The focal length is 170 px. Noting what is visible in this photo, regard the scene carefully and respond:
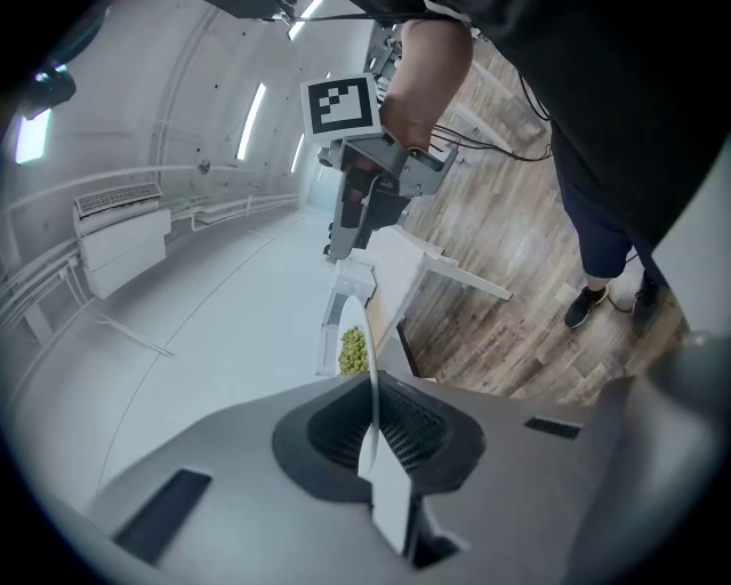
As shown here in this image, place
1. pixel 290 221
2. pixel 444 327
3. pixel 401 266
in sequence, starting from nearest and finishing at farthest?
pixel 401 266 → pixel 444 327 → pixel 290 221

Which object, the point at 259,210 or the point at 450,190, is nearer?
the point at 450,190

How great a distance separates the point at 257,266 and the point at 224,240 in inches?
38.04

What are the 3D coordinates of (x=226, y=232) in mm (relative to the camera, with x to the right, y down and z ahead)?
(-2486, -1011, 2466)

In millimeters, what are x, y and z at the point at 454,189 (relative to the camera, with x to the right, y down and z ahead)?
(964, -1125, 1650)

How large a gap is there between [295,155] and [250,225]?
291.3cm

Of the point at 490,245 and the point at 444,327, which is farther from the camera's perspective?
the point at 444,327

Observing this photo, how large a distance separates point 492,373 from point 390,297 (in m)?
0.822

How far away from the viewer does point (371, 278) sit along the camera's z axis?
3.577 ft

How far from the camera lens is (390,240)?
104.2cm

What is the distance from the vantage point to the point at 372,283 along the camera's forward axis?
3.380 ft

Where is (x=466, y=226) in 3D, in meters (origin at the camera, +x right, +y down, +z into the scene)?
(0.897, -0.572, 1.391)

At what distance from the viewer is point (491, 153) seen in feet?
3.750

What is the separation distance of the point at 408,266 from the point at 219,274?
206.1 cm

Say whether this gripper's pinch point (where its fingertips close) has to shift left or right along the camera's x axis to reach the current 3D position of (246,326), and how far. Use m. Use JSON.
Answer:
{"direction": "left", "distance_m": 1.044}

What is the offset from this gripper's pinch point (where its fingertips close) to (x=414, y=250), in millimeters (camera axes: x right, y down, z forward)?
(192, -222, 611)

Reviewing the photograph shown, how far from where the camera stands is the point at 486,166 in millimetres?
1215

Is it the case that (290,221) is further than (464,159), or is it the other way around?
(290,221)

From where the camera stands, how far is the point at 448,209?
5.569 ft

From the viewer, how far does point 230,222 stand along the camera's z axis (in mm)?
2863

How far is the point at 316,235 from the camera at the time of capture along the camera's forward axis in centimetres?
405.0

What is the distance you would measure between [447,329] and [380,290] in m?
0.783

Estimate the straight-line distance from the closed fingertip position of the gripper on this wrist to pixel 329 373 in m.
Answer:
0.955

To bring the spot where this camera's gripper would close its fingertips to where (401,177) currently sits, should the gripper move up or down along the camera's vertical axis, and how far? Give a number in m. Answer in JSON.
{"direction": "up", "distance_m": 0.175}

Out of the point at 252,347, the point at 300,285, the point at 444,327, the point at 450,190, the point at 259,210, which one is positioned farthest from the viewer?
the point at 259,210

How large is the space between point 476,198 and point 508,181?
0.342 metres

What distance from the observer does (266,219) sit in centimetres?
376.0
